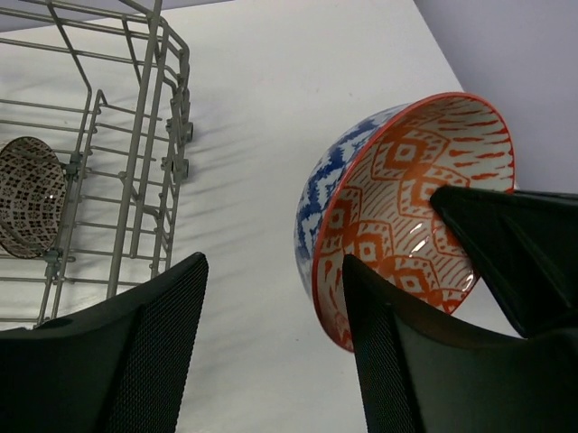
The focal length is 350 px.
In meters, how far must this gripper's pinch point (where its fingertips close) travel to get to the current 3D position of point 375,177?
0.072

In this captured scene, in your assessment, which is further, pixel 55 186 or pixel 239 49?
pixel 239 49

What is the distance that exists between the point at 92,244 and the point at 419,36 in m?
0.611

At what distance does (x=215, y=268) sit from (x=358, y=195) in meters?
0.287

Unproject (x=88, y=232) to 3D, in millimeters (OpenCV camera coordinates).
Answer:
(-223, 15, 393)

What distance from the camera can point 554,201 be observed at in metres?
0.151

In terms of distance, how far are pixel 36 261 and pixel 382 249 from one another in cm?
36.2

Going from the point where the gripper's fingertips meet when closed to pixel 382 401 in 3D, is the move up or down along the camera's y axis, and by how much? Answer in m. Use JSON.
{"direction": "down", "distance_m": 0.027}

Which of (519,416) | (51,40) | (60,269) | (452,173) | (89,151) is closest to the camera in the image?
(519,416)

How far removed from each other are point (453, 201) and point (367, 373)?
11.5cm

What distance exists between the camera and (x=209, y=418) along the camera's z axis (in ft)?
1.269

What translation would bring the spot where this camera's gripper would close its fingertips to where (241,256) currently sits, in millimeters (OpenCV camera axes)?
(-52, 30, 293)

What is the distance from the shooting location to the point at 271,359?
418 millimetres

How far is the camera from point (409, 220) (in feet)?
0.643

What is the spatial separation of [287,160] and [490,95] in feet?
1.298

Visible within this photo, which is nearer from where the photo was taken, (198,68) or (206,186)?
(206,186)

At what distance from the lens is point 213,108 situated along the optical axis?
0.487 m

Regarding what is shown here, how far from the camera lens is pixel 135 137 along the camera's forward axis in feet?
0.687

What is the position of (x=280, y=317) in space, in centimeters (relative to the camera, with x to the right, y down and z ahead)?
(-0.9, 12.1, 43.4)

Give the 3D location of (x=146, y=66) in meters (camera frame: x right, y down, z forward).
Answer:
(-0.090, -0.098, 0.224)

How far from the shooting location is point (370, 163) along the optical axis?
17.6 centimetres

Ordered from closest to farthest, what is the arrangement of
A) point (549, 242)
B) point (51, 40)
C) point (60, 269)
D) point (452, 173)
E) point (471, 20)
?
1. point (549, 242)
2. point (452, 173)
3. point (60, 269)
4. point (51, 40)
5. point (471, 20)

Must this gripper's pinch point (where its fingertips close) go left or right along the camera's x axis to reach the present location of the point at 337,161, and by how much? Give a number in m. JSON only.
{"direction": "right", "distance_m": 0.023}

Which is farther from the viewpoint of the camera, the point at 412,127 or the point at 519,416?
the point at 412,127

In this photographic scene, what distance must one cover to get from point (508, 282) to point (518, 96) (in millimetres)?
530

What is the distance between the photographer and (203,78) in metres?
0.495

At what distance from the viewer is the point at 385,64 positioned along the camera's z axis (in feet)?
1.903
